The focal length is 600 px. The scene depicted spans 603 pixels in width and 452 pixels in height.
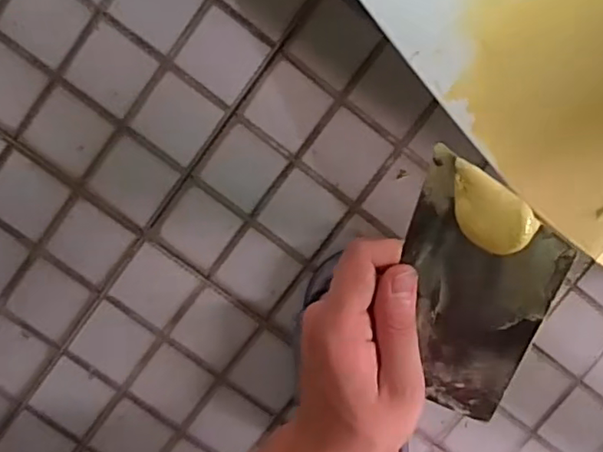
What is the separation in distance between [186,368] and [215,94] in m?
0.285

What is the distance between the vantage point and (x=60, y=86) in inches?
24.54

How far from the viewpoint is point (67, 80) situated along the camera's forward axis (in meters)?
0.621

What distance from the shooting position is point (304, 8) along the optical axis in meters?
0.591

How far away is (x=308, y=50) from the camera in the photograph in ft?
1.946

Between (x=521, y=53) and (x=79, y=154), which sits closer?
(x=521, y=53)

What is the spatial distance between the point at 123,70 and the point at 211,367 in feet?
1.022

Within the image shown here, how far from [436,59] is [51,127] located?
40.9cm

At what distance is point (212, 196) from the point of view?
615mm

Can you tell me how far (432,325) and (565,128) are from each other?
24.0 centimetres

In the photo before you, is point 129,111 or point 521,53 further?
point 129,111

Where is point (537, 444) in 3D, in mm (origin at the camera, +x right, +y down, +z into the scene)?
(263, 244, 620)

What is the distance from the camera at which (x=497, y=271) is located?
0.271 metres

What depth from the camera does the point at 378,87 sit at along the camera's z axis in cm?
59.4

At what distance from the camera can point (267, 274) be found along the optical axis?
61.8 centimetres

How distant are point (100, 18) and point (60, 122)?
0.109m

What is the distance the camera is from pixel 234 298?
627mm

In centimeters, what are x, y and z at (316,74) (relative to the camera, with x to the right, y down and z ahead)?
(1.8, -14.5, 59.4)

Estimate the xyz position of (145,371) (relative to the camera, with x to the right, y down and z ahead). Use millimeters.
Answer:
(-162, 157, 643)

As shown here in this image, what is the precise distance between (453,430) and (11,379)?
0.478 m
